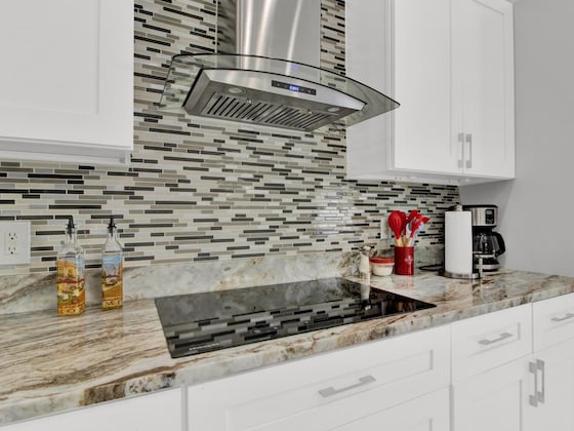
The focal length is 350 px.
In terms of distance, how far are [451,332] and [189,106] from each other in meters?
1.18

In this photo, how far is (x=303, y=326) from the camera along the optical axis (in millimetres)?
966

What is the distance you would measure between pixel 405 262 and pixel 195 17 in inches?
55.7

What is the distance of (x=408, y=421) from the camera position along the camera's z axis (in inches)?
39.9

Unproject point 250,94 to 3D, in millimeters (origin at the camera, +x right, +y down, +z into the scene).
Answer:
(-114, -385, 1111)

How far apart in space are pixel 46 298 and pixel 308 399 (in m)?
0.89

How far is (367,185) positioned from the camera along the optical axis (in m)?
1.77

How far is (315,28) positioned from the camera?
137cm

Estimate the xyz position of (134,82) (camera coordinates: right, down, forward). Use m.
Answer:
(-0.55, -0.48, 1.27)

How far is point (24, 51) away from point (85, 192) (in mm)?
460

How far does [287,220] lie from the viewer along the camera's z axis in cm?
155

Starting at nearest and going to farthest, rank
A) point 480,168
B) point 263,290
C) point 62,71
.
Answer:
point 62,71 → point 263,290 → point 480,168

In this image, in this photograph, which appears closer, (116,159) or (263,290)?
(116,159)

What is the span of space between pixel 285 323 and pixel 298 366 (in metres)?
0.16

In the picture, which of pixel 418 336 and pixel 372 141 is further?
pixel 372 141

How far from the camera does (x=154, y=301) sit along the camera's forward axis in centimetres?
125

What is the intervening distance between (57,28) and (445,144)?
149cm

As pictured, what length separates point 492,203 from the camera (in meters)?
1.98

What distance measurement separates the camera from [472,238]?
1.72 m

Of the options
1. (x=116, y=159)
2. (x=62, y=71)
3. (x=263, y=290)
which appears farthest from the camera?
(x=263, y=290)

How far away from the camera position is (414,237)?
1864mm

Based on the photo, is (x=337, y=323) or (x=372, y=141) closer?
(x=337, y=323)

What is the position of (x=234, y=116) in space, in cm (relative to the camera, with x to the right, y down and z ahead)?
(-20, -38, 135)
